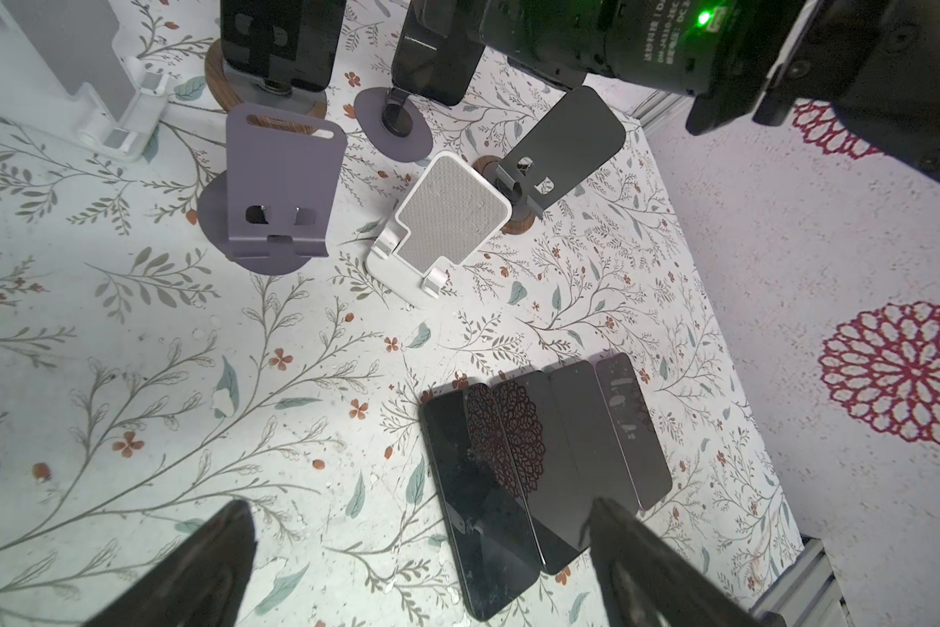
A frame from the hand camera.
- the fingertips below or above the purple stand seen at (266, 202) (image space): below
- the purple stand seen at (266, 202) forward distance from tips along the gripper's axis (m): 0.152
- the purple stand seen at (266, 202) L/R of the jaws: left
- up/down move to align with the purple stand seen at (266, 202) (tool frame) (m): up by 0.050
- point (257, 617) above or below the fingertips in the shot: below
